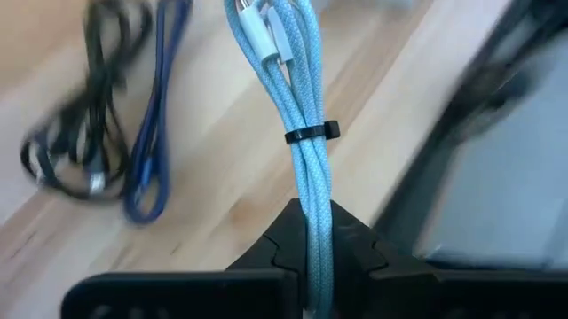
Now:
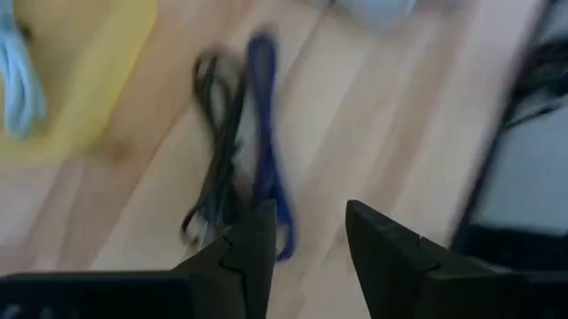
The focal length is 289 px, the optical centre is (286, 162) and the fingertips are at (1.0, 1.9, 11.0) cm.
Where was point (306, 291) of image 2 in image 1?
[180, 266]
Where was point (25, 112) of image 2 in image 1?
out of view
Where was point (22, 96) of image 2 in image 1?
out of view
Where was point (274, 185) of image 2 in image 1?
[156, 145]
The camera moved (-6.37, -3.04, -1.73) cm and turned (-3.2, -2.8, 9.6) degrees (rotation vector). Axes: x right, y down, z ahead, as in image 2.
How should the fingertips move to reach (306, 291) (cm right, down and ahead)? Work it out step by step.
Same point in image 1: (180, 266)
Lens distortion: small
Without the rotation = (180, 266) rotated by (3.2, 2.8, -9.6) degrees = (214, 261)
Shift in x = 214 - 306 = -92 px
Pixels from centre = 214 - 286 = -72 px
Depth = (focal length × move right - pixels from centre × move ahead) / shift = (289 × (-6.37) - (-72) × (-1.73)) / (-92) = (-1840.93 - 124.56) / (-92) = -1965.49 / (-92) = 21.4 cm
Right of the camera = (x - centre x) × depth / focal length = (306 - 286) × 21.4 / 289 = 1.5 cm
Down from the camera = (y - centre y) × depth / focal length = (291 - 162) × 21.4 / 289 = 9.6 cm
Offset = (right, down, depth) - fingertips = (1.5, 9.6, 21.4) - (1.0, 1.9, 11.0) = (0.5, 7.7, 10.4) cm
Between the fingers? no
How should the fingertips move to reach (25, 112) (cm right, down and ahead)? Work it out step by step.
Same point in image 1: out of view, so can't triangulate
Depth by eye ≈ 15.4 cm
Right of the camera ≈ -14.2 cm
Down from the camera ≈ -2.7 cm
Offset = (right, down, depth) - fingertips = (-14.2, -2.7, 15.4) - (1.0, 1.9, 11.0) = (-15.2, -4.6, 4.4) cm
Between the fingers? no
